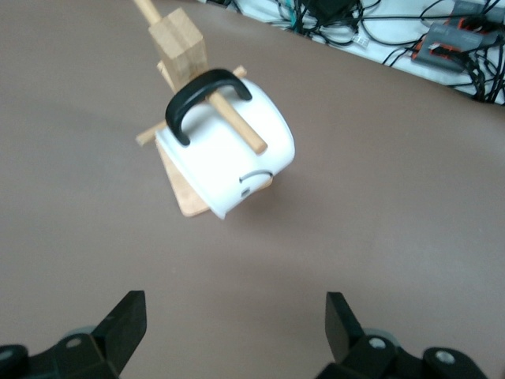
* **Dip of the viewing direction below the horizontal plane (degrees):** 82
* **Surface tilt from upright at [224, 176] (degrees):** 61
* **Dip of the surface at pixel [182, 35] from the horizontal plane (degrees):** 7
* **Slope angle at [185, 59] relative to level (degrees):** 89
